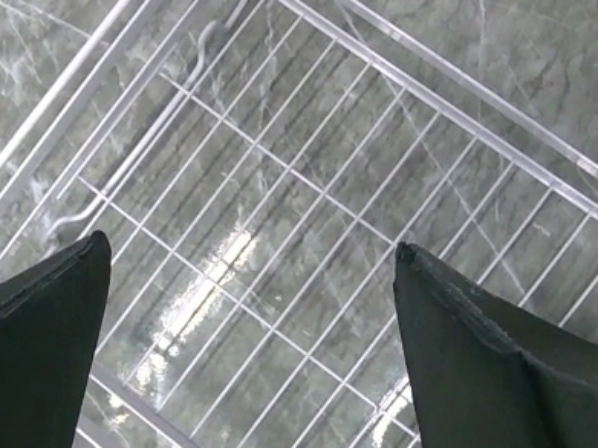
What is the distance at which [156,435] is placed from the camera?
419mm

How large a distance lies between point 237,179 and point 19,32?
0.196 meters

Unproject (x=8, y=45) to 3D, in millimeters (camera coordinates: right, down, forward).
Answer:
(-214, -131, 422)

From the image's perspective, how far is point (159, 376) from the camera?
41.8 cm

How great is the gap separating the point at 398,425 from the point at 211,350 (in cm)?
13.4

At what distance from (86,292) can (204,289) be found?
0.940 ft

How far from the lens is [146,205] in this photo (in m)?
0.417

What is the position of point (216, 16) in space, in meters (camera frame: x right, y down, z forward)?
(-0.059, -0.148, 0.414)

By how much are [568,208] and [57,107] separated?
0.360 metres

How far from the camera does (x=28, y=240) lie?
42.2 cm

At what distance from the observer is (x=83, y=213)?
0.419m

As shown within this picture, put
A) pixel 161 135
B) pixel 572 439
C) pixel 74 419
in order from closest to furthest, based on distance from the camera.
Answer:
pixel 572 439 → pixel 74 419 → pixel 161 135

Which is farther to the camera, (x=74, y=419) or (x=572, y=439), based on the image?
(x=74, y=419)

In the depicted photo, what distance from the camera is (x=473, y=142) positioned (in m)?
0.406

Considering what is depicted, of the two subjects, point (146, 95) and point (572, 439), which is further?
point (146, 95)

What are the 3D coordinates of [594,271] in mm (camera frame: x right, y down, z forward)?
(194, 31, 403)

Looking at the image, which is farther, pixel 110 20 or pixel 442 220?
pixel 442 220

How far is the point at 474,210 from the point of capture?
406mm

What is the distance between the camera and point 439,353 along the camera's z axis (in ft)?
0.371

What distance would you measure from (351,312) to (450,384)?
30.6 cm

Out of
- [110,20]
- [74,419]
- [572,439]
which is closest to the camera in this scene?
[572,439]

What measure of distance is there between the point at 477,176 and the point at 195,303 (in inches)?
8.31

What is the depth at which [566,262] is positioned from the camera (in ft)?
1.323
